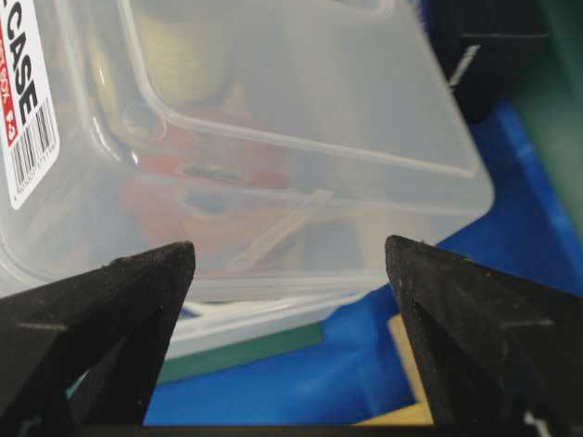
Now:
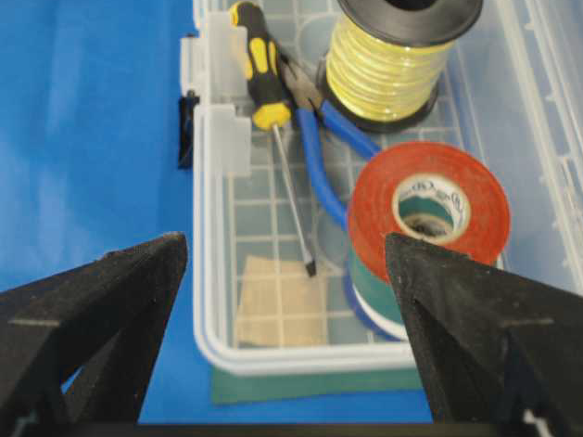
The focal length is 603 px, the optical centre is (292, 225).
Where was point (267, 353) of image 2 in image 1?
hidden
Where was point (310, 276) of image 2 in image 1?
hidden
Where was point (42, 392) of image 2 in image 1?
on the gripper
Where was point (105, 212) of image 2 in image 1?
out of view
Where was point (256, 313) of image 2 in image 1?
hidden
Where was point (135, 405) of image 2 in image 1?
on the gripper
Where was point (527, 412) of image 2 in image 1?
on the gripper
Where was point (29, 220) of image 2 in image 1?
out of view
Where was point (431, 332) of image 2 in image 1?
on the gripper
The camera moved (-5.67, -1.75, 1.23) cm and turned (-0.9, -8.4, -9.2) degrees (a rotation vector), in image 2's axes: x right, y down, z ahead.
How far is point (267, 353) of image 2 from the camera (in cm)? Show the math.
In image 1: hidden, so can't triangulate
Depth by eye ≈ 24.7 cm
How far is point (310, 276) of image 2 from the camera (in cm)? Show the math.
In image 1: hidden, so can't triangulate
Depth by eye ≈ 34.4 cm
